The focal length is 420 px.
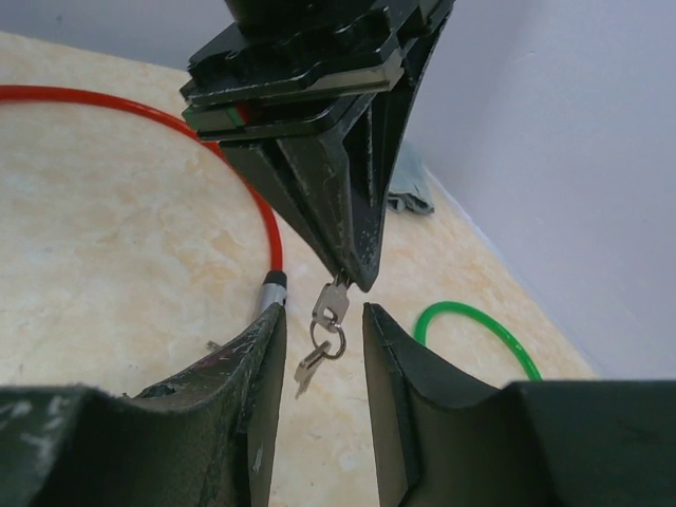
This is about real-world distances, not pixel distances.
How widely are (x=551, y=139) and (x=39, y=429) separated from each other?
2.297 ft

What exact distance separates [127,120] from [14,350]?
286 mm

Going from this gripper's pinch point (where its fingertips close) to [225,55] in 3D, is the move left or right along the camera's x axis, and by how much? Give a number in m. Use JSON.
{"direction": "left", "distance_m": 0.031}

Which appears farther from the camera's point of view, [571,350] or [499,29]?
[499,29]

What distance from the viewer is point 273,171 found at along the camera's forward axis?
5.47 inches

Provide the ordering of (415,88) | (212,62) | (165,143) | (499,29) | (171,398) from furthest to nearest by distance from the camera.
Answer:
(499,29) → (165,143) → (415,88) → (212,62) → (171,398)

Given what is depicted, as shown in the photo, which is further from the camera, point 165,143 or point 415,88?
point 165,143

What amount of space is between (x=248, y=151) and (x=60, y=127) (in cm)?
35.6

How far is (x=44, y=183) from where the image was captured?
338 millimetres

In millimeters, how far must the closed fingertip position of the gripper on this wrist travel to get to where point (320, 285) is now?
273

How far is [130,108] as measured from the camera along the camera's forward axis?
0.46 meters

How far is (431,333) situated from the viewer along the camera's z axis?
18.10 inches

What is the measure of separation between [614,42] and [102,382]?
0.69 meters

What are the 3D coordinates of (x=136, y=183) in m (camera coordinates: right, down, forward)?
(-0.190, -0.070, 0.389)

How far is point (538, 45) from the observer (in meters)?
0.61

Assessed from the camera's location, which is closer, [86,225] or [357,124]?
[357,124]

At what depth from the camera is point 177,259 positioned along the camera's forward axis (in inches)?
13.94

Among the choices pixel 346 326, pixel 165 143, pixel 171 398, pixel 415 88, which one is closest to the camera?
pixel 171 398

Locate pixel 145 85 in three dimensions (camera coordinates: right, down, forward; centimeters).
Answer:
(-23.9, -21.3, 50.9)

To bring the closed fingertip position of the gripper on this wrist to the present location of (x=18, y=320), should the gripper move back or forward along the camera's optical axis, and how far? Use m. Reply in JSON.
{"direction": "forward", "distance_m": 0.110}

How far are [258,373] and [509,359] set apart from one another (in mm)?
481

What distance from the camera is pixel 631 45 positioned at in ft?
1.74

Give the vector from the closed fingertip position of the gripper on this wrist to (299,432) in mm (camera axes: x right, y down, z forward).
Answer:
(-24, 109, 154)

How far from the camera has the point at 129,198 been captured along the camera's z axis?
1.223 feet

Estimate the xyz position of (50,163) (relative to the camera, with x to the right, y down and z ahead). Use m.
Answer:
(-0.249, -0.081, 0.354)

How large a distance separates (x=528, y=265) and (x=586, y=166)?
6.63 inches

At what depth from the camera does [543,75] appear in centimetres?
61.0
